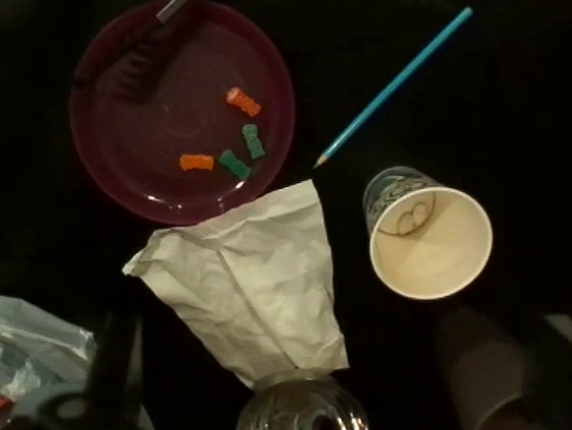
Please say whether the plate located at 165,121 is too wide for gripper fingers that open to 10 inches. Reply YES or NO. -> NO
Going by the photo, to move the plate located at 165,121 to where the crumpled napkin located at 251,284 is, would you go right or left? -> right
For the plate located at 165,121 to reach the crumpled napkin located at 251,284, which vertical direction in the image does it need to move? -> down
